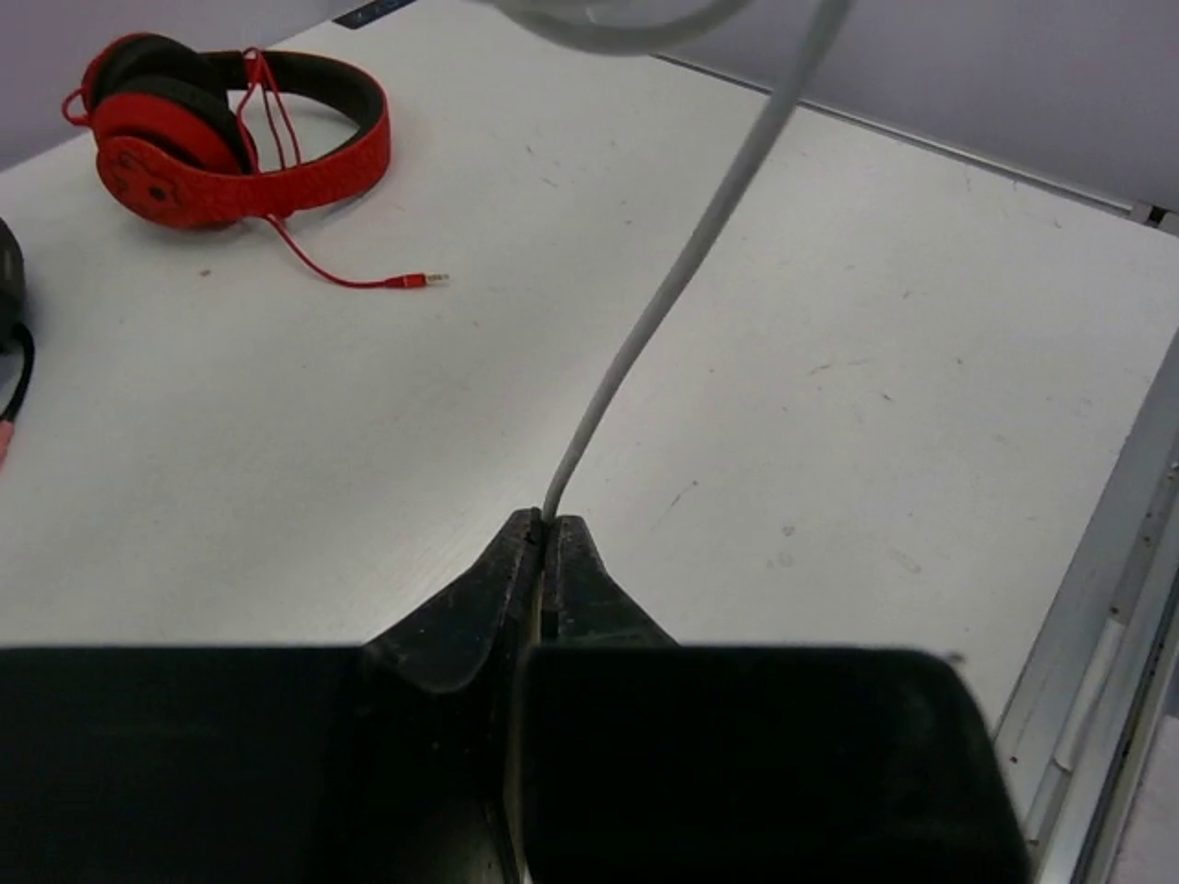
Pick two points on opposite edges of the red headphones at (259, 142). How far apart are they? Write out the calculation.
True size: about 20.0 cm
Endpoints: (67, 118), (388, 159)
Size in pixels = sqrt((388 - 67)^2 + (159 - 118)^2) = 324 px
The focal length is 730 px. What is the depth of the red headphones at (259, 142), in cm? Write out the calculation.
Distance from the camera = focal length * true size / size in pixels = 730 * 20.0 / 324 = 45.1 cm
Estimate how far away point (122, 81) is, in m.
0.44
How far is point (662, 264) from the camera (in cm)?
43.8
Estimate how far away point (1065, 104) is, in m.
0.49
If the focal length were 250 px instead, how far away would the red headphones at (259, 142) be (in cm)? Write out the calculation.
Distance from the camera = focal length * true size / size in pixels = 250 * 20.0 / 324 = 15.4 cm
